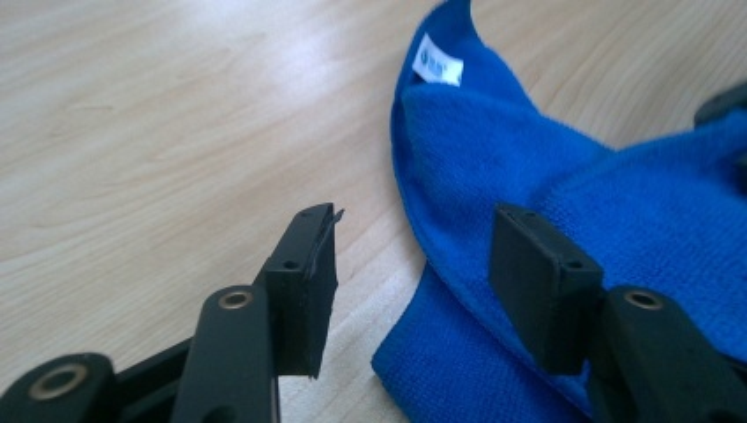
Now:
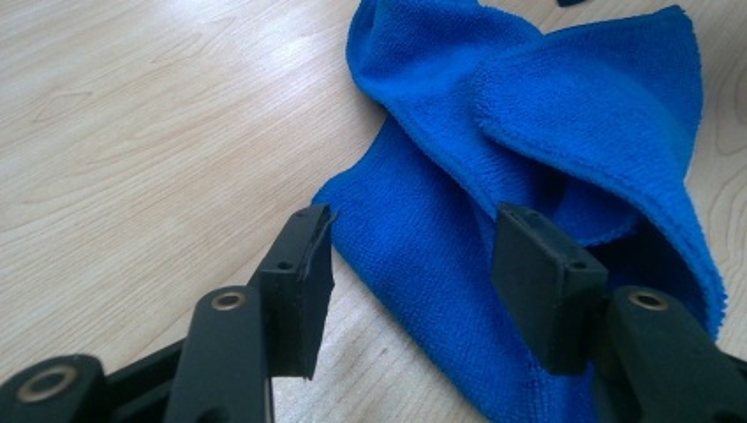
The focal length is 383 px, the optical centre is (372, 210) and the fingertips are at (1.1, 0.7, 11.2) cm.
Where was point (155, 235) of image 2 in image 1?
[175, 272]
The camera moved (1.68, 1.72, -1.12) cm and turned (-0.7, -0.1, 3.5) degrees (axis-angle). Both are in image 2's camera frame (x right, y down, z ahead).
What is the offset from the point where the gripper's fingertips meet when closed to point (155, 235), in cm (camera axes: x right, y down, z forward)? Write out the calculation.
Same point in image 1: (175, 272)
Lens distortion: small
Corrected for the turn = (175, 272) rotated by (0.7, 0.1, -3.5) degrees = (180, 279)
Shift in y = 279 - 235 = 44 px
Pixels from centre = 279 - 210 = 69 px
Depth = (focal length · move down - pixels from centre · move ahead) / shift = (383 · 1.72 - 69 · (-1.12)) / 44 = (658.76 - (-77.28)) / 44 = 736.04 / 44 = 16.7 cm
Right of the camera = (x - centre x) · depth / focal length = (155 - 372) · 16.7 / 383 = -9.5 cm
Down from the camera = (y - centre y) · depth / focal length = (235 - 210) · 16.7 / 383 = 1.1 cm
Offset = (right, down, depth) - fingertips = (-9.5, 1.1, 16.7) - (1.1, 0.7, 11.2) = (-10.6, 0.4, 5.5) cm
If I closed now, would that point be between the fingertips? no
